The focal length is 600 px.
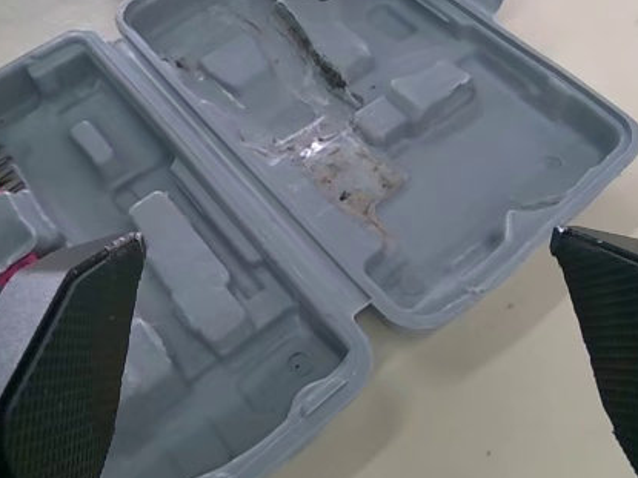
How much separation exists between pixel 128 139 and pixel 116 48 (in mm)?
48

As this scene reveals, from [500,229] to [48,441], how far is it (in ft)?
0.58

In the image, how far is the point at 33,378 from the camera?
63mm

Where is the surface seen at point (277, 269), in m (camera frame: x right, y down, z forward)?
(-0.014, 0.010, 0.202)

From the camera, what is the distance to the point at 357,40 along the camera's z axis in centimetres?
25.1

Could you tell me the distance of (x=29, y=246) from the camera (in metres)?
0.20

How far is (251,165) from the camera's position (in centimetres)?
22.1

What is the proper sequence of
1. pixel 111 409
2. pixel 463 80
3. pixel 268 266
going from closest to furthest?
pixel 111 409
pixel 268 266
pixel 463 80

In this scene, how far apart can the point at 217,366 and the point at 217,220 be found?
2.04 inches

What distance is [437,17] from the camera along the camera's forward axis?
26.1 centimetres

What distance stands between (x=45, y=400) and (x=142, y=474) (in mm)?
126

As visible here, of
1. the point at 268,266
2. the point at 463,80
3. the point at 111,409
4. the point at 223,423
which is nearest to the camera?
the point at 111,409

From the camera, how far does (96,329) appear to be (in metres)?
0.08

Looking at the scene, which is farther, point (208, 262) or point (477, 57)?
point (477, 57)

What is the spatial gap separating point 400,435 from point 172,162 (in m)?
0.13

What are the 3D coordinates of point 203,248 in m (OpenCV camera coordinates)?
(-0.039, 0.003, 0.207)

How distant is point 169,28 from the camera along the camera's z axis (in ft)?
0.91

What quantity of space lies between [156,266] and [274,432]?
71 mm

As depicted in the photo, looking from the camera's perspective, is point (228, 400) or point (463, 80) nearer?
point (228, 400)

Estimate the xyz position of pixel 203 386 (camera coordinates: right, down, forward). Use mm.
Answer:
(-36, 45, 189)

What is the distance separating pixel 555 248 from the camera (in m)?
0.10

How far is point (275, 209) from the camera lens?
213 millimetres
